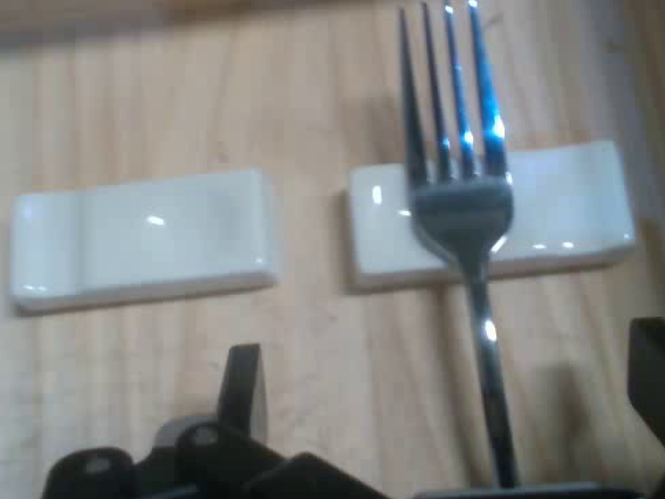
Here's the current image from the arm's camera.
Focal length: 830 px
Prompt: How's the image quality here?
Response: It's soft and a bit blurry, with bright glare spots on the shiny surfaces.

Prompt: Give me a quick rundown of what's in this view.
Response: Two glossy white rectangular rests sit side by side on a light wood surface. A metal fork lies across the right one with its tines pointing toward the top of the image, and the left one is empty. Black gripper parts show along the bottom and right edges.

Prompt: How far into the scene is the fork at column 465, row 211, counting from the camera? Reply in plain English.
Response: The fork at column 465, row 211 sits 223 millimetres from the camera.

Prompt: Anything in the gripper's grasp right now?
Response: No, it looks empty.

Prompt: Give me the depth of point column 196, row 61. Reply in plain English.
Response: The camera is separated from point column 196, row 61 by 262 millimetres.

